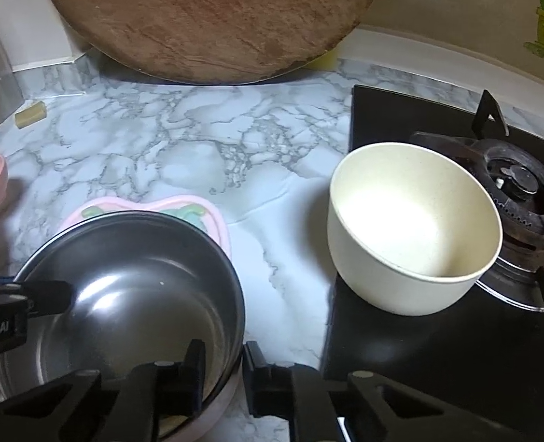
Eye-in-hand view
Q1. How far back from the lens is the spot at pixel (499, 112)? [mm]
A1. About 286 millimetres from the camera.

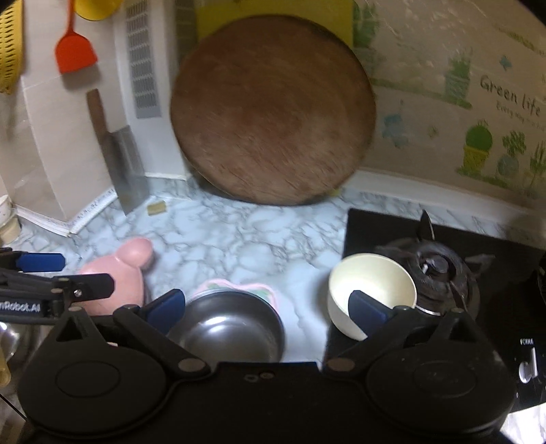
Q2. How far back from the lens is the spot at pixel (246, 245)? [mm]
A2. About 439 millimetres from the camera.

